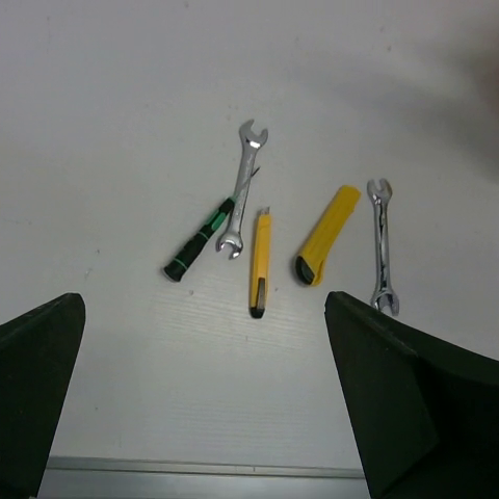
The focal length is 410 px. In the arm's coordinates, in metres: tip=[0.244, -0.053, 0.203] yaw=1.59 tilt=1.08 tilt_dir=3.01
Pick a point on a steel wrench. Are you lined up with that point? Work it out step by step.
Steel wrench: at (241, 187)
Spot straight below the gripper: (149, 315)
Error right in the image ≈ 0.085 m
Error up in the image ≈ 0.124 m
Image right, in the arm's axes = (cos(yaw), sin(yaw)) = (cos(1.59), sin(1.59)) = (-0.019, 1.000)
Image up, in the arm's axes = (-sin(yaw), cos(yaw)) = (-1.000, -0.019)
Move = error right · image right + error up · image up = 0.085 · (-0.019, 1.000) + 0.124 · (-1.000, -0.019) = (-0.126, 0.083) m
Target = tip + move = (0.244, -0.053) + (-0.126, 0.083) = (0.118, 0.030) m
Length of the move = √((-0.126)² + 0.083²) = 0.151 m
Lined up (within 0.02 m)? 0.151 ≥ 0.02, so no
